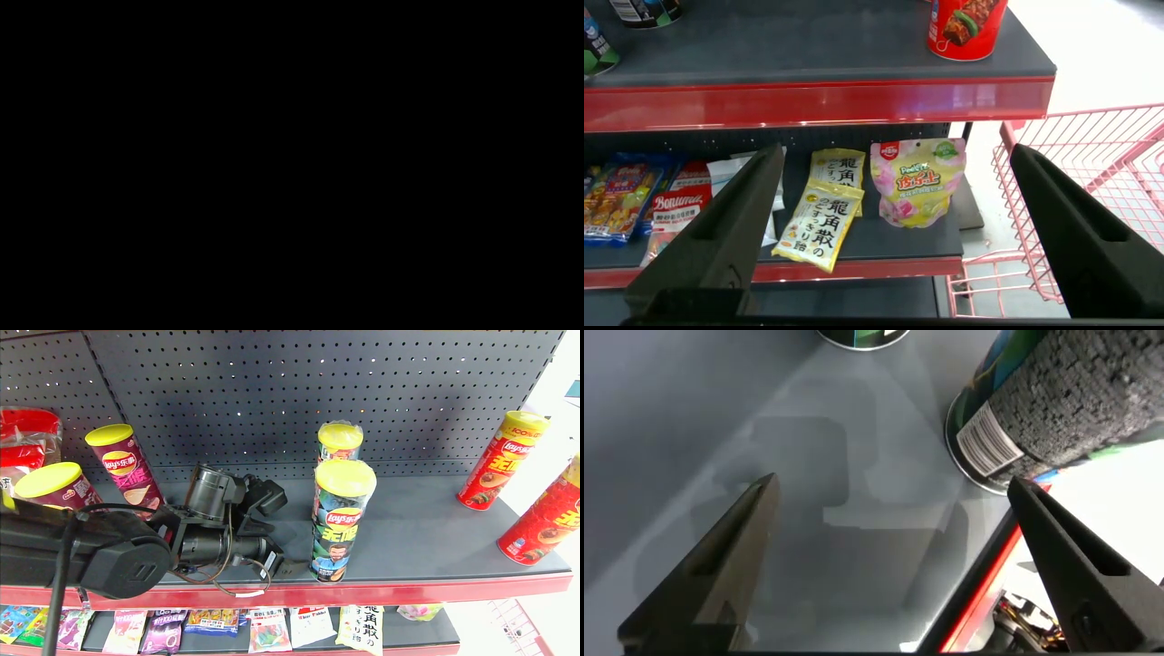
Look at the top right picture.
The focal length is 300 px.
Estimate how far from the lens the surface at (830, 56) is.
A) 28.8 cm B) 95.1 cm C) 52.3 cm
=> A)
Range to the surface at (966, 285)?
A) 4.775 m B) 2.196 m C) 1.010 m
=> C)
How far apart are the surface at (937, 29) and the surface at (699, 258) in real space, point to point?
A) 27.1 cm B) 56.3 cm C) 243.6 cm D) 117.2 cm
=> A)
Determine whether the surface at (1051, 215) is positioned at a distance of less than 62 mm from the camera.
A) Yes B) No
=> B)
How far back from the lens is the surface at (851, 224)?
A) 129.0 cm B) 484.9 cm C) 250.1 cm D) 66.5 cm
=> D)
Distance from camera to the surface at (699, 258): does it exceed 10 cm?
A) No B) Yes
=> A)
